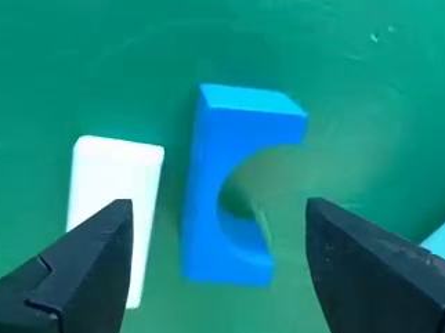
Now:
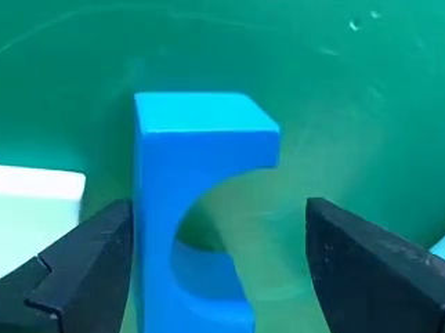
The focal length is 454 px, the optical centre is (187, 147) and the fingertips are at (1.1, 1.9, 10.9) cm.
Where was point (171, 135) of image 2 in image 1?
[220, 112]
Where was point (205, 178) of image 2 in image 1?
[244, 149]
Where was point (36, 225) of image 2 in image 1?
[125, 183]
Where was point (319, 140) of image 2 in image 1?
[346, 128]
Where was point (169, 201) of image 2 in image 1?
[216, 165]
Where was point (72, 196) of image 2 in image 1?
[154, 163]
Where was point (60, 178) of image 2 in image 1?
[145, 149]
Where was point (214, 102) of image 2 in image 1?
[259, 94]
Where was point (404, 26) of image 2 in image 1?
[416, 38]
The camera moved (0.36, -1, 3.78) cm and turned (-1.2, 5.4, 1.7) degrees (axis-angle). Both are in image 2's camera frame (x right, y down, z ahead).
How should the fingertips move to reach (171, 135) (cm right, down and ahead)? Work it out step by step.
Same point in image 1: (220, 112)
Lens distortion: small
Without the rotation = (220, 112) rotated by (1.2, -5.4, -1.7) degrees = (176, 102)
Shift in y = 102 − 135 = -33 px
Pixels from centre = 102 − 147 = -45 px
Depth = (focal length × move down − pixels from centre × move ahead) ÷ shift = (454 × (-1) − (-45) × 3.78) ÷ (-33) = (-454 − (-170.1)) ÷ (-33) = -283.9 ÷ (-33) = 8.6 cm
Right of the camera = (x − centre x) × depth ÷ focal length = (171 − 187) × 8.6 ÷ 454 = -0.3 cm
Down from the camera = (y − centre y) × depth ÷ focal length = (135 − 147) × 8.6 ÷ 454 = -0.2 cm
From the fingertips = (right, down, depth) − fingertips = (-0.3, -0.2, 8.6) − (1.1, 1.9, 10.9) = (-1.4, -2.1, -2.3) cm
Would the fingertips close on that exact spot? no
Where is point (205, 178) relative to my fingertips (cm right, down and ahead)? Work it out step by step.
Same point in image 1: (244, 149)
Lens distortion: small
Without the rotation = (244, 149) rotated by (1.2, -5.4, -1.7) degrees = (201, 138)
Shift in y = 138 − 178 = -40 px
Pixels from centre = 138 − 147 = -9 px
Depth = (focal length × move down − pixels from centre × move ahead) ÷ shift = (454 × (-1) − (-9) × 3.78) ÷ (-40) = (-454 − (-34.02)) ÷ (-40) = -419.98 ÷ (-40) = 10.5 cm
Right of the camera = (x − centre x) × depth ÷ focal length = (205 − 187) × 10.5 ÷ 454 = 0.4 cm
Down from the camera = (y − centre y) × depth ÷ focal length = (178 − 147) × 10.5 ÷ 454 = 0.7 cm
From the fingertips = (right, down, depth) − fingertips = (0.4, 0.7, 10.5) − (1.1, 1.9, 10.9) = (-0.7, -1.2, -0.4) cm
Would the fingertips close on that exact spot? maybe
